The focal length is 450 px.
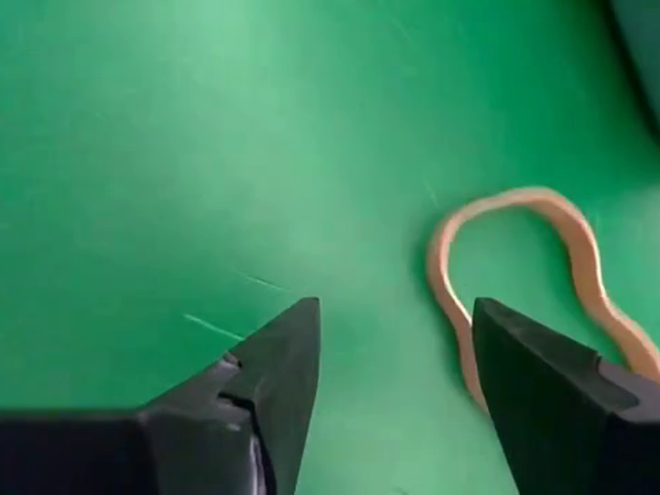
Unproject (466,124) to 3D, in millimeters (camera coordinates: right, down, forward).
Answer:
(58, -52, 186)

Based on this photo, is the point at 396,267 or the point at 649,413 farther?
the point at 396,267

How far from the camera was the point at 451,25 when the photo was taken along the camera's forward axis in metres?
0.189

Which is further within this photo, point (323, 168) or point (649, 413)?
point (323, 168)

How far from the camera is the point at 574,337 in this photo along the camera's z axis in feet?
0.615

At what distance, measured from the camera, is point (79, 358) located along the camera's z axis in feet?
0.488

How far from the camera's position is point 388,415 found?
0.549ft

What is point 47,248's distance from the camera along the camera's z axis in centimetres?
15.0

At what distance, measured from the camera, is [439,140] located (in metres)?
0.182

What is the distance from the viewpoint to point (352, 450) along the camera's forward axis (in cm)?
16.4

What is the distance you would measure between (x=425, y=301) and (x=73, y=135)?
0.139 metres

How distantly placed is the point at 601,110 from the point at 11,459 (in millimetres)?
239

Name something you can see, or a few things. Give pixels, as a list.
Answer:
- single tan rubber band (536,275)

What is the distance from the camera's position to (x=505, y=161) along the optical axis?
18.8 cm

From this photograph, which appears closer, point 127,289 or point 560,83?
point 127,289

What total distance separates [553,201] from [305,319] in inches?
5.55

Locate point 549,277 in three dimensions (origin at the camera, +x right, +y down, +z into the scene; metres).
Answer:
(0.095, 0.013, 0.187)
